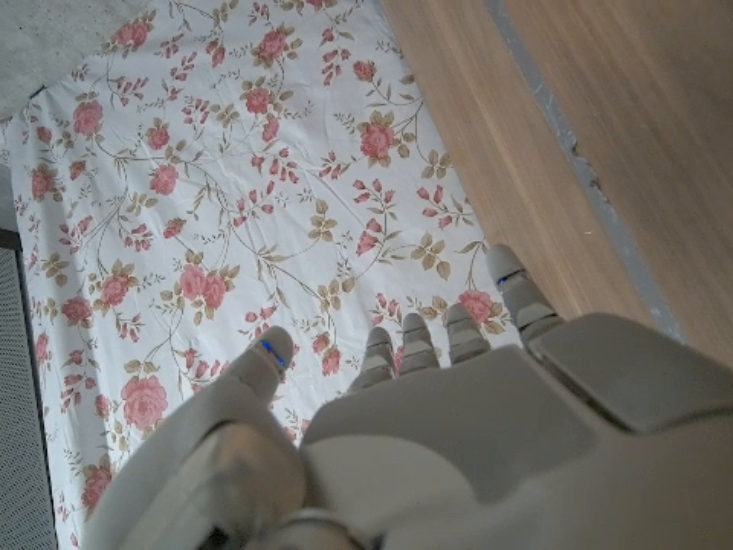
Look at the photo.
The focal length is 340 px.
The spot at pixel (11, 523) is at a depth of 35.7 in.
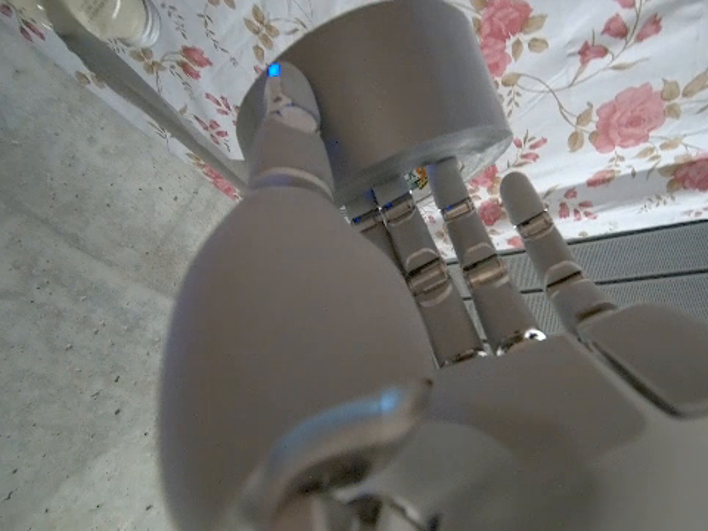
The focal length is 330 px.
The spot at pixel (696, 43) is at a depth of 12.3 in.
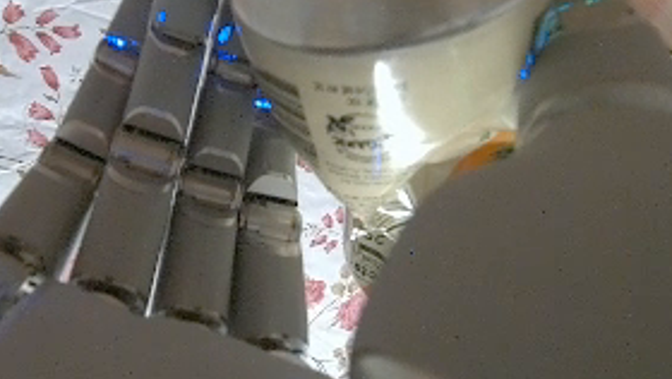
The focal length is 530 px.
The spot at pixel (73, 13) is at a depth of 18.0 in.
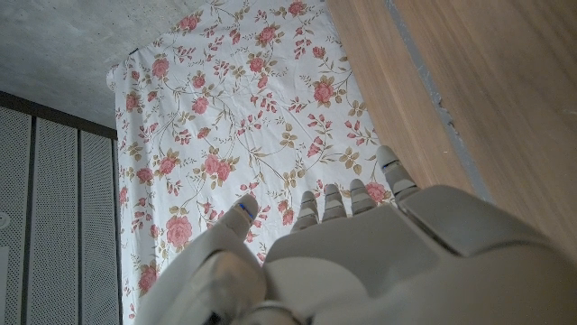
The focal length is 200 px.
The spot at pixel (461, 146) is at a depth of 8.6 in.
